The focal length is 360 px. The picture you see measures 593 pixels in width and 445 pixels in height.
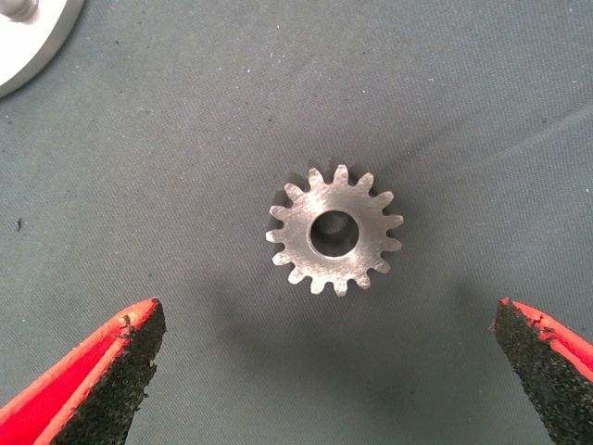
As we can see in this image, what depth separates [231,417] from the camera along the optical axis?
0.152 metres

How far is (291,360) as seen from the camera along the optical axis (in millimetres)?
144

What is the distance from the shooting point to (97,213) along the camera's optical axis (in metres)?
0.128

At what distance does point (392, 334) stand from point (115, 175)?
0.119 meters

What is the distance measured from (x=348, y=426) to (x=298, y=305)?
0.203 feet

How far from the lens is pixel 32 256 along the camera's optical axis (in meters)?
0.133

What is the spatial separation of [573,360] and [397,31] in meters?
0.101

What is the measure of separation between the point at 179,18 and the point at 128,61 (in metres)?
0.022

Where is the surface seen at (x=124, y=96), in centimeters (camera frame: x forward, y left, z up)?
(11.8, 5.8, 4.4)

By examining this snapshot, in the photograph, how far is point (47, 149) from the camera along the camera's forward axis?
122mm

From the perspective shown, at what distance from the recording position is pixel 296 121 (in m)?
0.120

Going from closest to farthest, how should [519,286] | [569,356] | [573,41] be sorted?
1. [569,356]
2. [573,41]
3. [519,286]

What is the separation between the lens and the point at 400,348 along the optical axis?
0.468 feet

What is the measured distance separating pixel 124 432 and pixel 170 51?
0.356 ft

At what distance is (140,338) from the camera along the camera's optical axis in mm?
83

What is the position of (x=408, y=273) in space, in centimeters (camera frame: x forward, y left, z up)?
(13.4, -4.1, -1.7)

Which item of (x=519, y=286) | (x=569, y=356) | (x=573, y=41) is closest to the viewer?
(x=569, y=356)

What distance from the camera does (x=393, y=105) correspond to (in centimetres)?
11.8

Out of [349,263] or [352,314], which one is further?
[352,314]

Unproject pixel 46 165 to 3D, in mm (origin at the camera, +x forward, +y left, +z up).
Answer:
(124, 88, 22)

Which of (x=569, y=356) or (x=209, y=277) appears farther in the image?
(x=209, y=277)

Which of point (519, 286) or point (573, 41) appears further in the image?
point (519, 286)

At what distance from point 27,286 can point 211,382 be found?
8.1 centimetres
